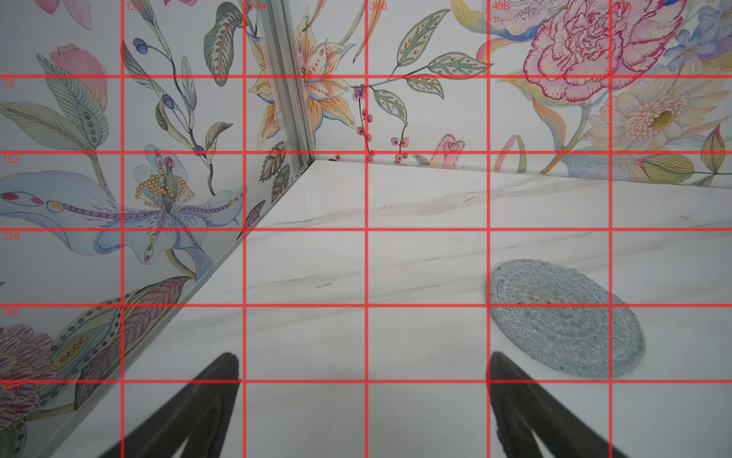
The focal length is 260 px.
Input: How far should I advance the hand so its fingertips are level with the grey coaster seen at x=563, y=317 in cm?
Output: around 9 cm
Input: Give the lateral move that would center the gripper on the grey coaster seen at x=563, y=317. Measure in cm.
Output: 17 cm right
